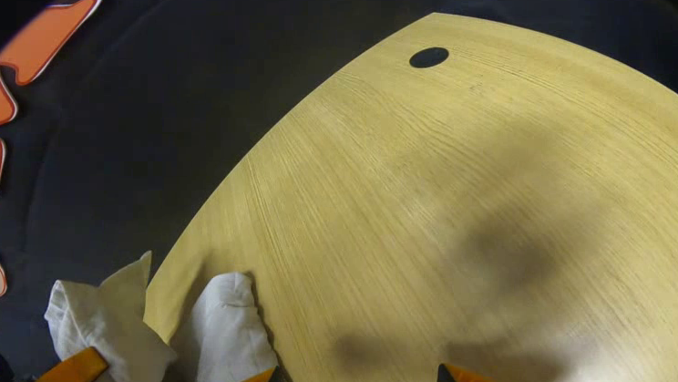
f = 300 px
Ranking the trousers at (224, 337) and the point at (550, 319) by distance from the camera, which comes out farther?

The trousers at (224, 337)

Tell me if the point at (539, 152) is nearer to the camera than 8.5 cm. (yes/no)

No

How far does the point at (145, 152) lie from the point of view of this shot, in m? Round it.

Roughly 0.47 m

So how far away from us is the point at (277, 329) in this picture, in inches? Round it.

Roughly 11 in

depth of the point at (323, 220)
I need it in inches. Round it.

Roughly 12 in

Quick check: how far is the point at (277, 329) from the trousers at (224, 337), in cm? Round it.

Roughly 6 cm

